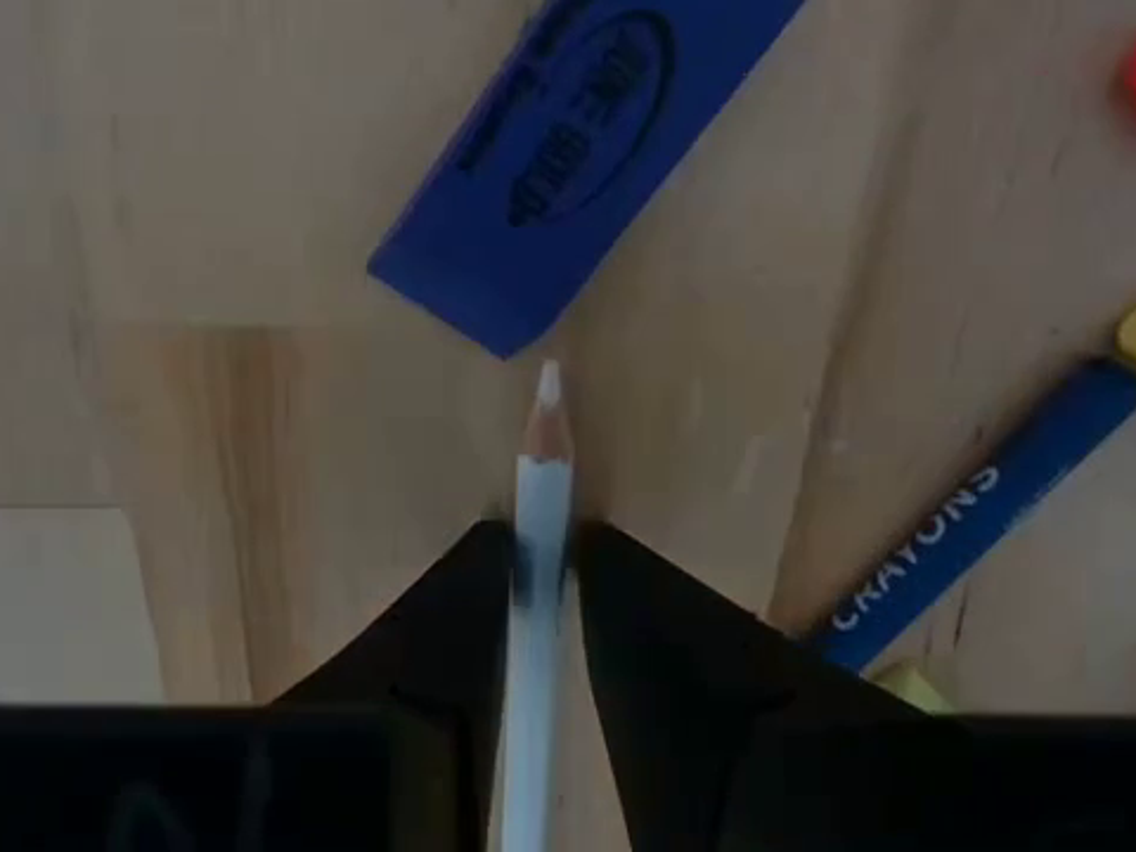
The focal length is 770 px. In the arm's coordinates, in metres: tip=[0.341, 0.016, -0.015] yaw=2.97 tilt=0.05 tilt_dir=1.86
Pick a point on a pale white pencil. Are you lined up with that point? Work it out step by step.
Pale white pencil: pixel (538, 512)
Going straight down, the gripper lands at: (556, 566)
Offset right in the image: about -0.004 m
Offset up in the image: about 0.010 m
Image right, in the arm's axes = (cos(yaw), sin(yaw)) = (cos(2.97), sin(2.97)) = (-0.985, 0.171)
Image up, in the arm's axes = (-sin(yaw), cos(yaw)) = (-0.171, -0.985)
Move = offset right * image right + offset up * image up = -0.004 * (-0.985, 0.171) + 0.010 * (-0.171, -0.985) = (0.002, -0.011) m
Target = tip + move = (0.341, 0.016) + (0.002, -0.011) = (0.343, 0.005) m
Distance to move = sqrt(0.002^2 + (-0.011)^2) = 0.011 m
Lined up (within 0.02 m)? 0.011 < 0.02, so yes
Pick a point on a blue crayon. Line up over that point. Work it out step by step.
Blue crayon: pixel (966, 514)
Going straight down, the gripper lands at: (556, 566)
Offset right in the image: about 0.055 m
Offset up in the image: about 0.010 m
Image right, in the arm's axes = (cos(yaw), sin(yaw)) = (cos(2.97), sin(2.97)) = (-0.985, 0.171)
Image up, in the arm's axes = (-sin(yaw), cos(yaw)) = (-0.171, -0.985)
Move = offset right * image right + offset up * image up = 0.055 * (-0.985, 0.171) + 0.010 * (-0.171, -0.985) = (-0.056, 0.000) m
Target = tip + move = (0.341, 0.016) + (-0.056, 0.000) = (0.285, 0.016) m
Distance to move = sqrt((-0.056)^2 + 0.000^2) = 0.056 m
Lined up before the move (within 0.02 m)? 0.056 >= 0.02, so no
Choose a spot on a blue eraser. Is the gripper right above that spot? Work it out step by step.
Blue eraser: pixel (581, 131)
Going straight down, the gripper lands at: (556, 566)
Offset right in the image: about -0.001 m
Offset up in the image: about 0.058 m
Image right, in the arm's axes = (cos(yaw), sin(yaw)) = (cos(2.97), sin(2.97)) = (-0.985, 0.171)
Image up, in the arm's axes = (-sin(yaw), cos(yaw)) = (-0.171, -0.985)
Move = offset right * image right + offset up * image up = -0.001 * (-0.985, 0.171) + 0.058 * (-0.171, -0.985) = (-0.009, -0.057) m
Target = tip + move = (0.341, 0.016) + (-0.009, -0.057) = (0.332, -0.041) m
Distance to move = sqrt((-0.009)^2 + (-0.057)^2) = 0.058 m
Lined up (within 0.02 m)? 0.058 >= 0.02, so no
